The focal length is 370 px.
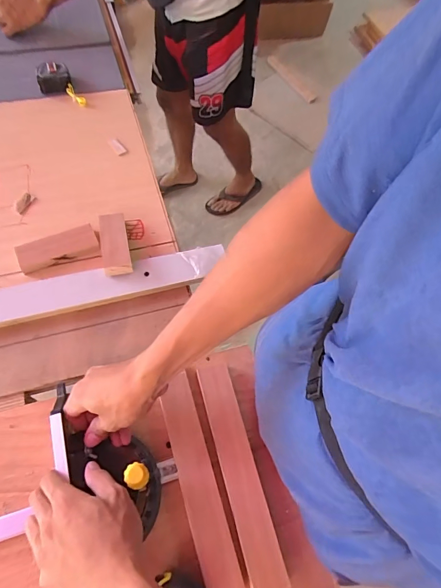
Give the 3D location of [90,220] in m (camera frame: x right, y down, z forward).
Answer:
(-0.224, -0.127, 0.625)

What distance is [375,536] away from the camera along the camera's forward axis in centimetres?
35.5

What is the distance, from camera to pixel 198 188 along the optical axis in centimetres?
172.8

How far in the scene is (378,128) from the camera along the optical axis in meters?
0.24

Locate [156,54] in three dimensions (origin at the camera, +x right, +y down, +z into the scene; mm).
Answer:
(-201, -745, 1124)

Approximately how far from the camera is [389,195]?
0.786 feet

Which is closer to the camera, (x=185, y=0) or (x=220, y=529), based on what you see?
(x=220, y=529)

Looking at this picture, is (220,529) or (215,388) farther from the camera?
(215,388)

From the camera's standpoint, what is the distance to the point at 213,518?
458 millimetres

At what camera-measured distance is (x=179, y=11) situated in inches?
35.75

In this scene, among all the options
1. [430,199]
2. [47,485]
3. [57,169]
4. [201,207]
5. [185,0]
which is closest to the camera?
[430,199]

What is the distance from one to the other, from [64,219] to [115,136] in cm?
21.7

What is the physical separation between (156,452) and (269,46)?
241.0 centimetres

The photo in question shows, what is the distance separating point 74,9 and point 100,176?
622 millimetres

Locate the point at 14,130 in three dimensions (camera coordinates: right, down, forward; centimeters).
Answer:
(-40.2, -31.8, 69.2)

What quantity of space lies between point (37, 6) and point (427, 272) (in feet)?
3.26

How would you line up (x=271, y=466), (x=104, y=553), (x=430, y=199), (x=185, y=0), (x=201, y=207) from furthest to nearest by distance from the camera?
(x=201, y=207)
(x=185, y=0)
(x=271, y=466)
(x=104, y=553)
(x=430, y=199)

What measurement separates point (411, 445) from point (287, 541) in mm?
315

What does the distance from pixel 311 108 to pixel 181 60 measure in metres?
1.02

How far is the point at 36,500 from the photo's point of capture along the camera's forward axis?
38.4cm

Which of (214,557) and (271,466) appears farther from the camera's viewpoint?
(271,466)

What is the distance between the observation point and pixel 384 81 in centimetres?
24.8

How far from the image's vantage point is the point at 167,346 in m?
0.37
